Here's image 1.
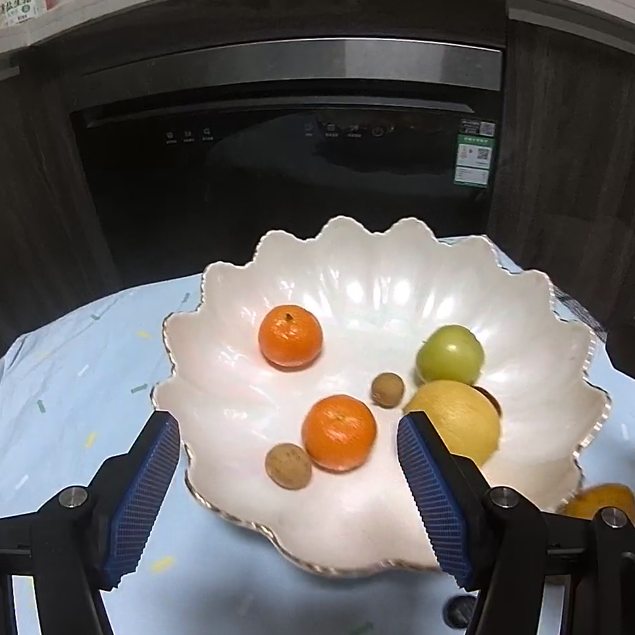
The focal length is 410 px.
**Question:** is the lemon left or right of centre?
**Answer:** Right

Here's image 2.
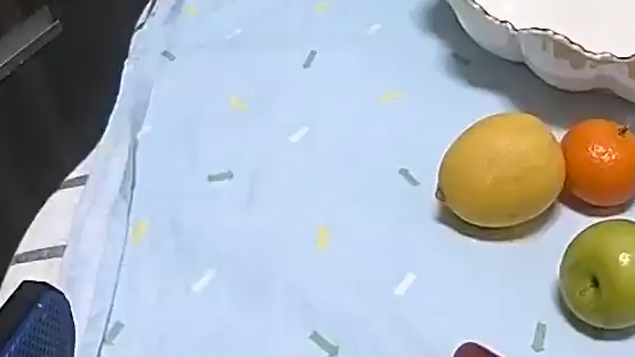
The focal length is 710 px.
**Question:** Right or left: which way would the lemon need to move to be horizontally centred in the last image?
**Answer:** Left

